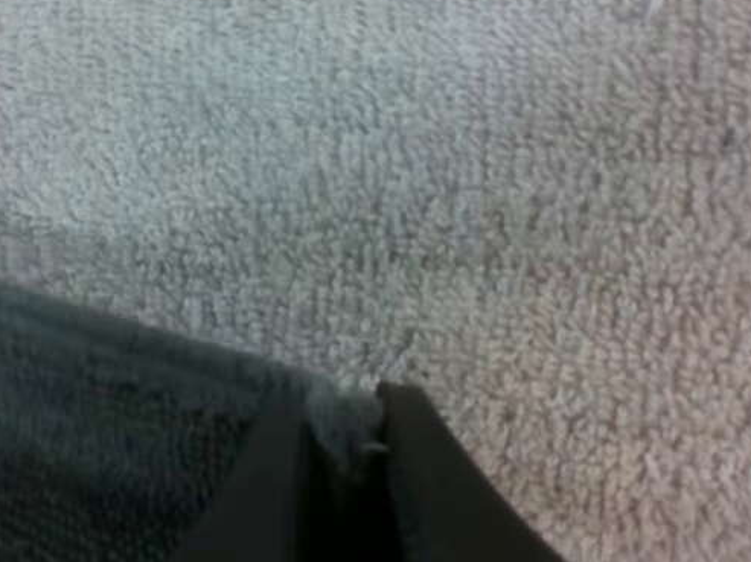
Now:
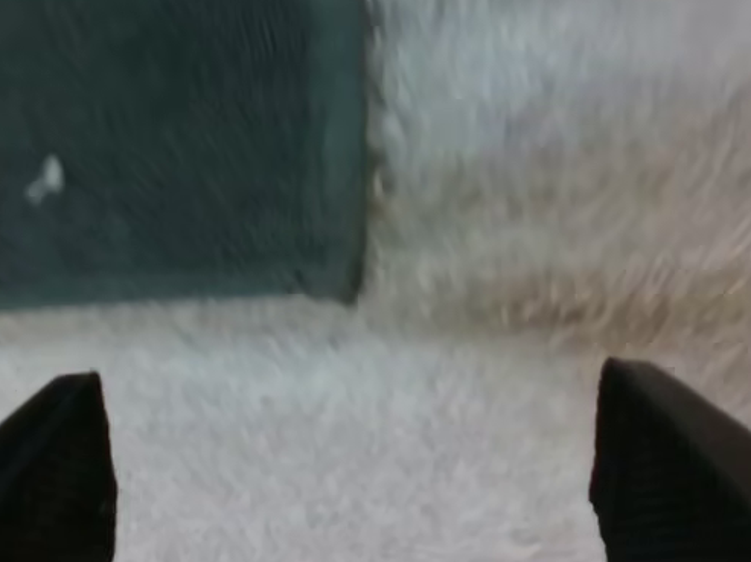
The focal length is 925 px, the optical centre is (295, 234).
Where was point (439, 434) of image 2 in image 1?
out of view
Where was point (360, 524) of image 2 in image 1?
out of view
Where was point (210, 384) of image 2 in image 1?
out of view
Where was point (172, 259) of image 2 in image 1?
out of view
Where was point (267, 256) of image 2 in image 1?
out of view
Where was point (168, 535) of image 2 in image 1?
out of view
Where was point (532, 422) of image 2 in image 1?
out of view
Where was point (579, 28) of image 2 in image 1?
out of view
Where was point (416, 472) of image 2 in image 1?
out of view
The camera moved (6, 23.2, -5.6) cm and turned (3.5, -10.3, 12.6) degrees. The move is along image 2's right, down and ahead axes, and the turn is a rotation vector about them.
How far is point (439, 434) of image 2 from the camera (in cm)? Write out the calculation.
Match in image 1: out of view, so can't triangulate
Depth ≈ 21.6 cm
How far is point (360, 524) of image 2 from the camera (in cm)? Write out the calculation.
Match in image 1: out of view, so can't triangulate
Depth ≈ 22.7 cm
